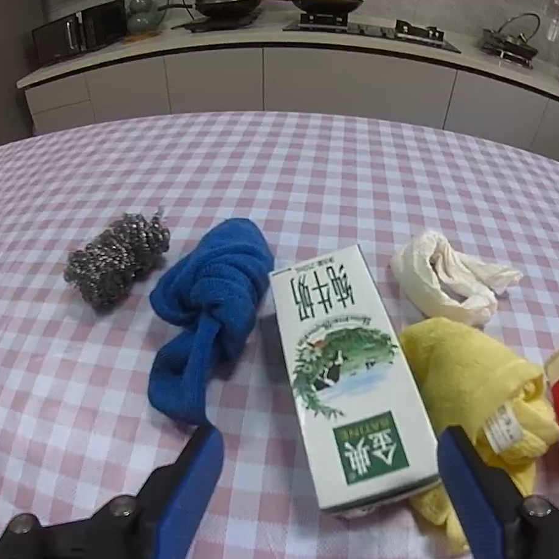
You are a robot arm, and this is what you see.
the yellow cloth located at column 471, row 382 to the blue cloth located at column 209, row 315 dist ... 0.13 meters
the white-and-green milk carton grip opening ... 0.05 meters
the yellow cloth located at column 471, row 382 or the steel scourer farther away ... The steel scourer
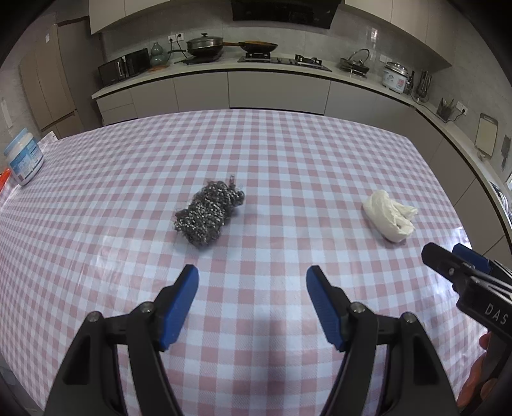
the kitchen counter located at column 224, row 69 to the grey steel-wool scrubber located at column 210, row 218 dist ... 1.46 meters
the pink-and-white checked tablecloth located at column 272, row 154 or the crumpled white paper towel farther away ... The pink-and-white checked tablecloth
